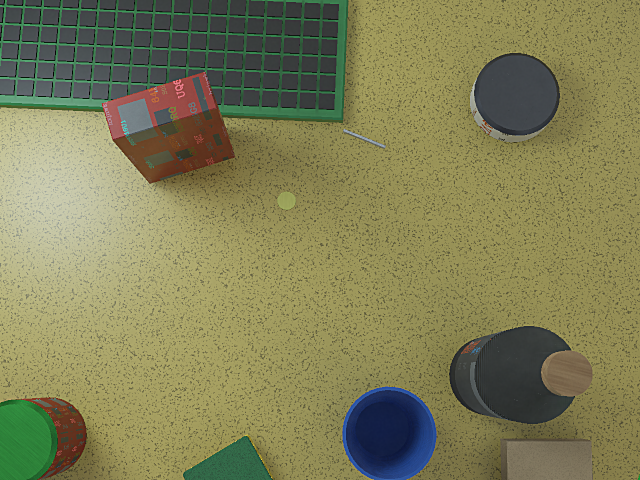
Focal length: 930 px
Q1. Given the box seen at (170, 128) and the can seen at (514, 97), return the one closer to the camera. Return JSON.
A1. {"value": "box"}

Q2. What is the true 3D distance from the box seen at (170, 128) to the can seen at (514, 97) (metres)? Return JSON.
A2. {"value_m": 0.347}

Q3. I'd like to know the width of the can seen at (514, 97). I need it in metres. Return JSON.
A3. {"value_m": 0.088}

Q4. Depth estimate for the coin, please. I need it in metres. Return JSON.
A4. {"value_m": 0.934}

